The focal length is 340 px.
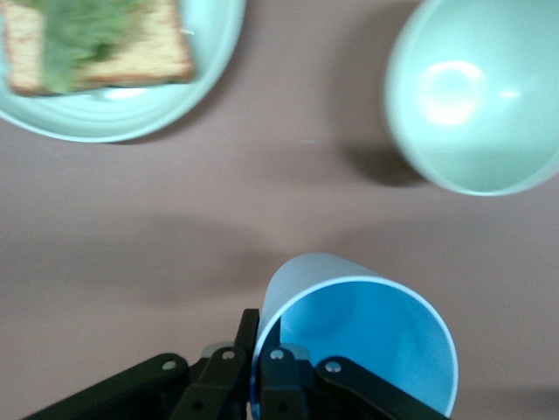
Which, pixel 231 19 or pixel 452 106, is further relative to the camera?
pixel 452 106

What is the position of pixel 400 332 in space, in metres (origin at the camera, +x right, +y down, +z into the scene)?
(0.056, 0.056, 0.159)

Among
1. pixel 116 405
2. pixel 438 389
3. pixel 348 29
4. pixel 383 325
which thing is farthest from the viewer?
pixel 348 29

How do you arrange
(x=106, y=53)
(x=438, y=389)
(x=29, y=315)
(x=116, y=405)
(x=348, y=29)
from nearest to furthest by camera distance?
1. (x=116, y=405)
2. (x=438, y=389)
3. (x=106, y=53)
4. (x=348, y=29)
5. (x=29, y=315)

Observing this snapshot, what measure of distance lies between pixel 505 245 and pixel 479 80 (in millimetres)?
140

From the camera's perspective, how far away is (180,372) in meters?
0.108

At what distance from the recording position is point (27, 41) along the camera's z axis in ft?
0.672

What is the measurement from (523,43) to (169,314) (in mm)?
330

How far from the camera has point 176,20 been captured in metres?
0.212

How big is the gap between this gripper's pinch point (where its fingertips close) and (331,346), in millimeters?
50

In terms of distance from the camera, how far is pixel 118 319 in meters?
0.273

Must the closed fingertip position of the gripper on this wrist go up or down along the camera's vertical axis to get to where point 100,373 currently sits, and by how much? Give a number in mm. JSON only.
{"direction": "down", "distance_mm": 71}

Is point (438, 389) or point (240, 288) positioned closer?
point (438, 389)

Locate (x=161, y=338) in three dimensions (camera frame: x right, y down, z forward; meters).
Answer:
(-0.101, 0.103, 0.280)

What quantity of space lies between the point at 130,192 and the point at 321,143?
149 millimetres

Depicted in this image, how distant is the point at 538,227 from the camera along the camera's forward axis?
288mm

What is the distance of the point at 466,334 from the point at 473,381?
52 millimetres

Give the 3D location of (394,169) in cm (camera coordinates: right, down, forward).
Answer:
(8.9, -3.5, 26.7)

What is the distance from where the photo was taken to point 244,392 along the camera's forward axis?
0.114m

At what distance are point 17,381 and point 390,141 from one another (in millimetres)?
360

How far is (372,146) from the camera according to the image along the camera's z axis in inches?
10.31

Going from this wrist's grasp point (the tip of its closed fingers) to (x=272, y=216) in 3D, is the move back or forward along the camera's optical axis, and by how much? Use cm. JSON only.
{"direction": "forward", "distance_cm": 10.2}

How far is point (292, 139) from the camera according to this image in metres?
0.256

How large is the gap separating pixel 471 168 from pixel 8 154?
334mm

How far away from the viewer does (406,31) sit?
0.211 meters

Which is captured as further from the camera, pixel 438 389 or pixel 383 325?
pixel 383 325

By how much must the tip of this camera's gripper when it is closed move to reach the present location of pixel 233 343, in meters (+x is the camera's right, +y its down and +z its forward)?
(-0.009, -0.011, -0.030)
